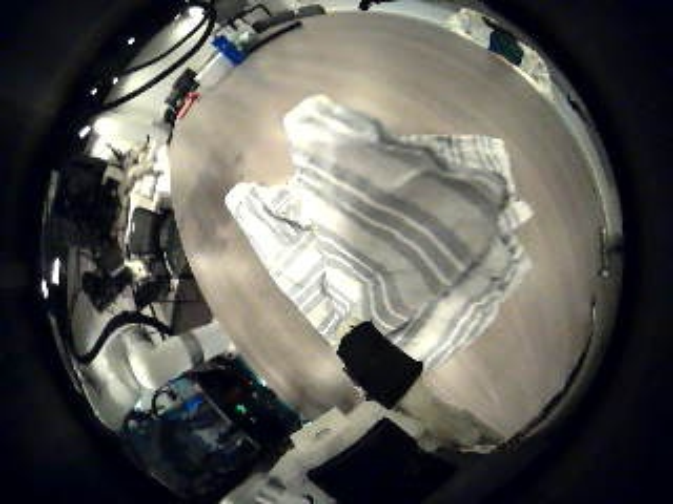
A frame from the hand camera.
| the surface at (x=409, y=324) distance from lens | 142 mm |
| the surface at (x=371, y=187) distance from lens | 106 mm |
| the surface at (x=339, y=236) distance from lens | 143 mm |
